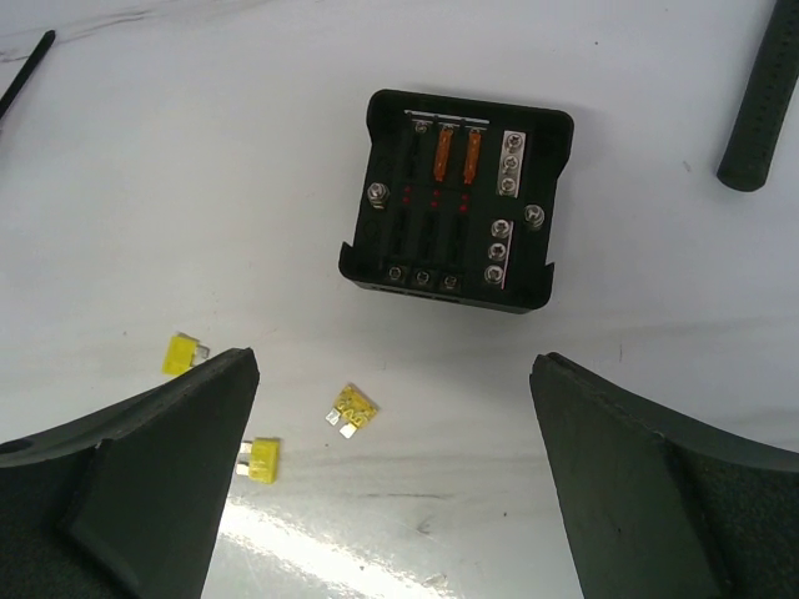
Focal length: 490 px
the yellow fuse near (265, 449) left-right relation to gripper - Left.
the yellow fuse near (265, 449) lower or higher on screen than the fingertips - Lower.
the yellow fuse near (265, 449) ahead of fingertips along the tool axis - 1.3 cm.
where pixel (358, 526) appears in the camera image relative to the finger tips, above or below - Below.
